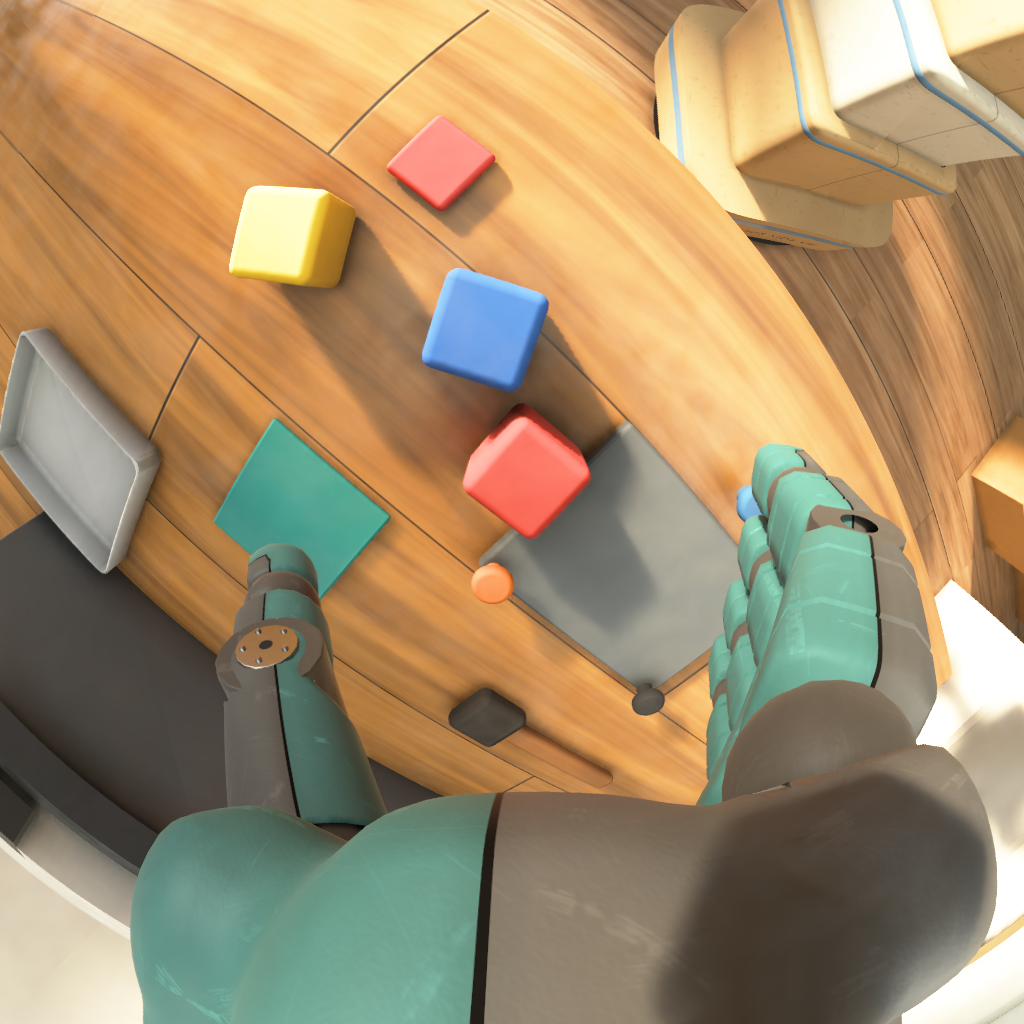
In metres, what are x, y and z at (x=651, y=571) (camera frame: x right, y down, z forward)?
(0.092, 0.039, 0.296)

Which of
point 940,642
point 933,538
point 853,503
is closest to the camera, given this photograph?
point 853,503

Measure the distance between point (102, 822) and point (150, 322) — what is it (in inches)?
13.02

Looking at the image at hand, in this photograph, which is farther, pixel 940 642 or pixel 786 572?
pixel 940 642

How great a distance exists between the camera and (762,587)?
12.3 centimetres

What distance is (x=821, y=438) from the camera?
27.0 centimetres

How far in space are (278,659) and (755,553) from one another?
0.490 feet

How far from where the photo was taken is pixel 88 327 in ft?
0.76

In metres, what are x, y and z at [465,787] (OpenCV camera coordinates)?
(-0.047, 0.279, 0.417)

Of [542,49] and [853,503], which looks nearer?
[853,503]

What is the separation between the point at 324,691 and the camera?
10.9cm

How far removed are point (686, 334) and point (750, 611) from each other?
18.0 cm

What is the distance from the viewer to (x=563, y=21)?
0.63 m

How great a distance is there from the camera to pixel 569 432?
0.27m

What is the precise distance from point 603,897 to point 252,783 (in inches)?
3.15

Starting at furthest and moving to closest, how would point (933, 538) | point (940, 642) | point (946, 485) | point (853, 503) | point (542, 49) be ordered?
point (933, 538)
point (946, 485)
point (940, 642)
point (542, 49)
point (853, 503)

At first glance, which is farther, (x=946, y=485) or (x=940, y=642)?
(x=946, y=485)

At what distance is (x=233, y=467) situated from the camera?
11.00 inches

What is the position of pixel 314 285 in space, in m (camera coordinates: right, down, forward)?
(-0.101, -0.116, 0.206)

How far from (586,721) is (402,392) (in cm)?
30.2

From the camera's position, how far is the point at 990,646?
3.113ft

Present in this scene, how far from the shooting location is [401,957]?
17 millimetres

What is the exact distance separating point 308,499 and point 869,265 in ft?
4.42
